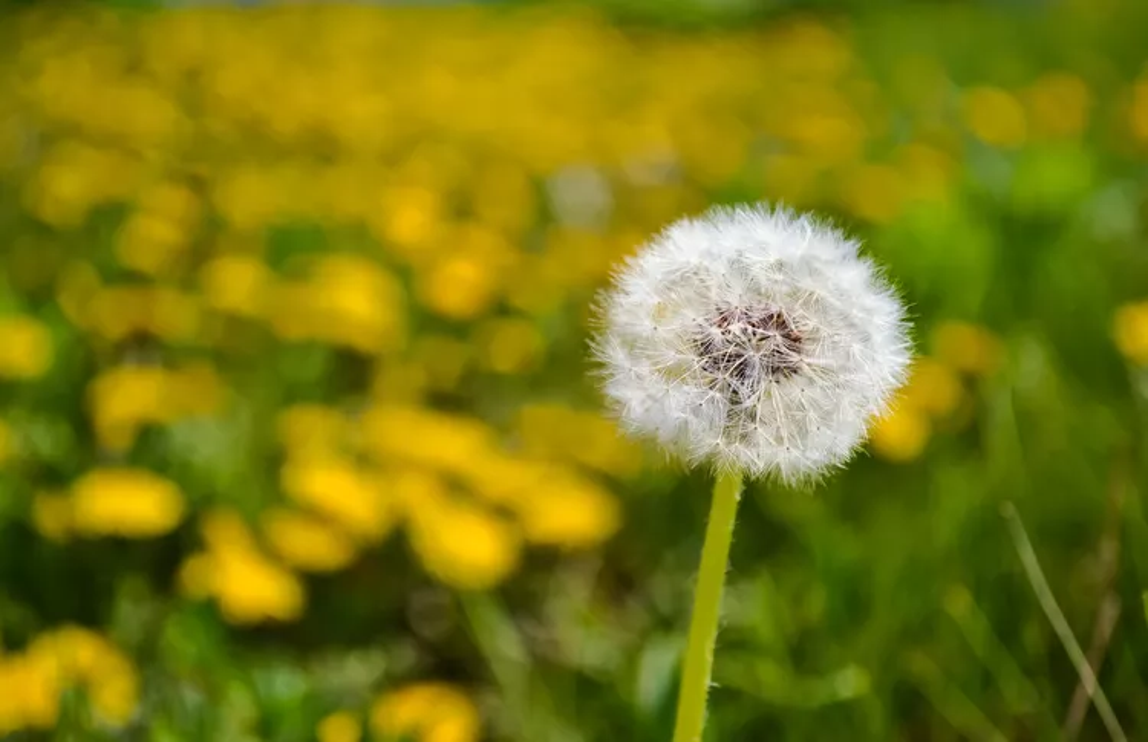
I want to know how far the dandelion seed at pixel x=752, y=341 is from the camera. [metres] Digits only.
0.26
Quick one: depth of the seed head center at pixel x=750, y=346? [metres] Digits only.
0.26
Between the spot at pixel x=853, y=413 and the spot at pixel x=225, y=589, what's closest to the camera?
spot at pixel x=853, y=413
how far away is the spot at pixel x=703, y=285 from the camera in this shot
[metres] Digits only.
0.27
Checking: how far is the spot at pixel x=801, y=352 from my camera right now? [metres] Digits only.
0.26
